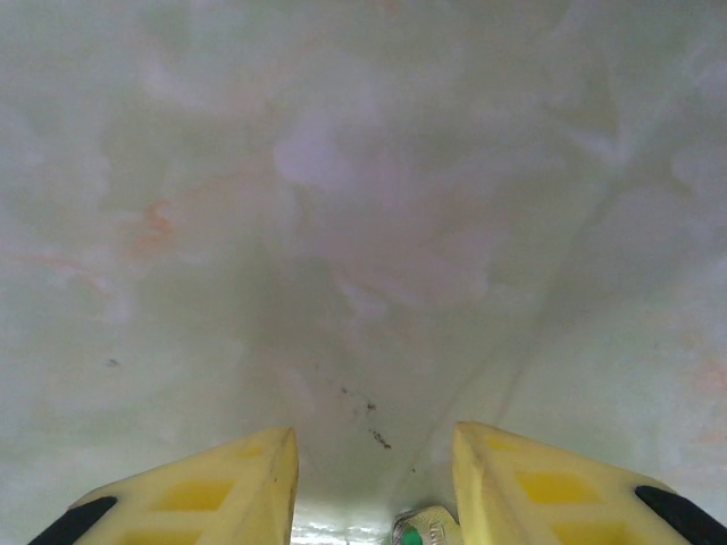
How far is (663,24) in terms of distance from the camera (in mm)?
102

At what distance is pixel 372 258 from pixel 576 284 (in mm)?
48

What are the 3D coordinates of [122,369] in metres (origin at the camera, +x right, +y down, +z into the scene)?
(-0.059, 0.023, 0.107)

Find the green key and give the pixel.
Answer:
[422,530]

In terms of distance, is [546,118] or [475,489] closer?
[475,489]

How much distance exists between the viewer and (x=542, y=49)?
103 mm

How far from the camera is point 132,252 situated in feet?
0.350

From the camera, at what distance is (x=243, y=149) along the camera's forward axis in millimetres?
106

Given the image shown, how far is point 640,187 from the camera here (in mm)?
102

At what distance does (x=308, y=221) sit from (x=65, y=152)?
6.3cm

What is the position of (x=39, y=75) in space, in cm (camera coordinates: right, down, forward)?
(-8.1, -4.9, 10.8)

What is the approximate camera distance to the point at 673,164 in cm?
10.2

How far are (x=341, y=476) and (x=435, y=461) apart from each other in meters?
0.023

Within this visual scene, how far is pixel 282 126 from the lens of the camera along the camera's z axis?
106mm

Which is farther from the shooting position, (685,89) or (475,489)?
(685,89)

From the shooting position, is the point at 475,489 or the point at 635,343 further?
the point at 635,343

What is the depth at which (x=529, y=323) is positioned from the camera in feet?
0.338

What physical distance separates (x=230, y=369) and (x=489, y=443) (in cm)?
6.1
